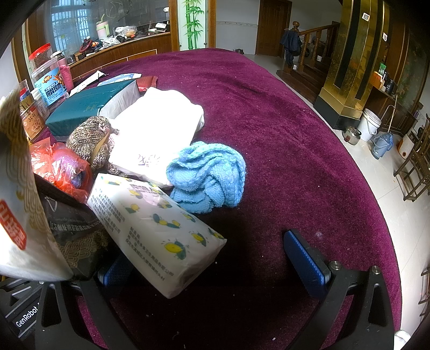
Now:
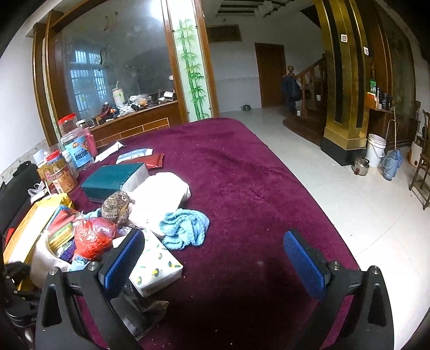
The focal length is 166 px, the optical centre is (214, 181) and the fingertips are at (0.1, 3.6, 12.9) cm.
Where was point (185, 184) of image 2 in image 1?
[199, 106]
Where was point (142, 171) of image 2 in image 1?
[131, 91]
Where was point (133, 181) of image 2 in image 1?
[117, 103]
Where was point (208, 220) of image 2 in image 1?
[244, 164]
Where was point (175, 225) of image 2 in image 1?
[201, 171]
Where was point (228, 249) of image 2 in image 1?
[276, 213]
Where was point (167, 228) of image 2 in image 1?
[182, 176]
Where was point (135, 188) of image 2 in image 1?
[119, 112]
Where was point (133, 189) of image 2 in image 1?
[117, 115]
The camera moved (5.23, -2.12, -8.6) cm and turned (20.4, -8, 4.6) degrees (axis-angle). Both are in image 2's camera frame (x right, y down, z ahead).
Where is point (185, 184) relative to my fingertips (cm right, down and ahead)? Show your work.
Same point in image 1: (199, 106)
Lens distortion: small
With the camera's turn undone = (199, 106) rotated by (-20.4, 8, -4.6) degrees = (220, 170)
Shift in x = 220 − 185 = 35 px
Pixels from centre = 220 − 214 = 6 px
Depth = (focal length × move right − pixels from centre × move ahead) / shift = (166 × 5.23 − 6 × (-8.6)) / 35 = (868.18 − (-51.6)) / 35 = 919.78 / 35 = 26.3 cm
Right of the camera = (x − centre x) × depth / focal length = (185 − 214) × 26.3 / 166 = -4.6 cm
Down from the camera = (y − centre y) × depth / focal length = (184 − 181) × 26.3 / 166 = 0.5 cm
From the fingertips = (right, down, depth) − fingertips = (-4.6, 0.5, 26.3) − (0.1, 3.6, 12.9) = (-4.7, -3.1, 13.4) cm
Is that point where the fingertips would close? no
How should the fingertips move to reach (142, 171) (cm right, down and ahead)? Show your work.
Same point in image 1: (131, 91)
Lens distortion: too large to triangulate
Depth ≈ 30.8 cm
Right of the camera ≈ -14.3 cm
Down from the camera ≈ -1.9 cm
From the fingertips = (right, down, depth) − fingertips = (-14.3, -1.9, 30.8) − (0.1, 3.6, 12.9) = (-14.4, -5.5, 17.9) cm
Is that point where the fingertips would close? no
